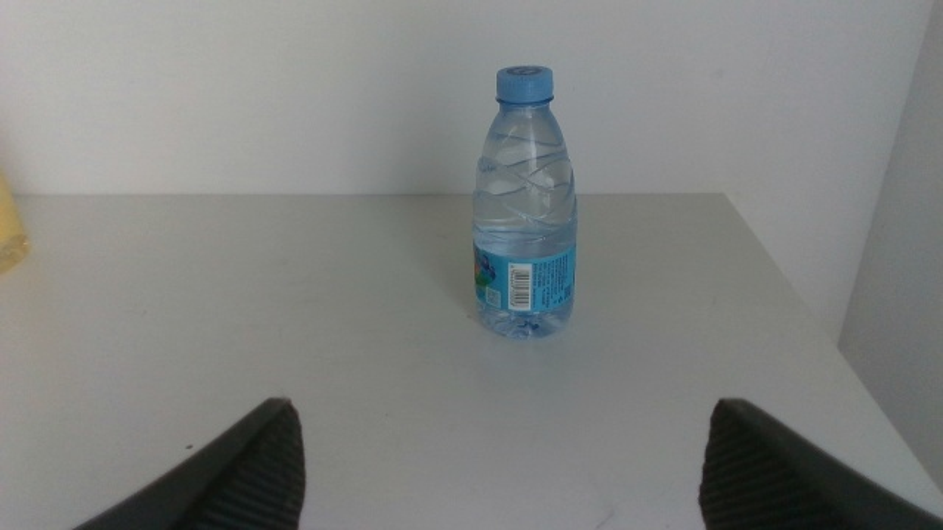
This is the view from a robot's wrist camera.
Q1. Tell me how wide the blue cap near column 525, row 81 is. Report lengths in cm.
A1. About 2.9 centimeters across.

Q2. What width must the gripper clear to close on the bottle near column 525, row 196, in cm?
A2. That'd be about 5.9 centimeters.

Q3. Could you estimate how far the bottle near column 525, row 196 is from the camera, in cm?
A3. Approximately 36.8 centimeters.

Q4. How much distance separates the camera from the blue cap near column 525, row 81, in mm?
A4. I'd say 349 millimeters.

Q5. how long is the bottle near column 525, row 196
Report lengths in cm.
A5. Looks like 15.9 centimeters.

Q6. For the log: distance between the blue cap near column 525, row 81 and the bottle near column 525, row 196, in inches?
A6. Roughly 2.4 inches.

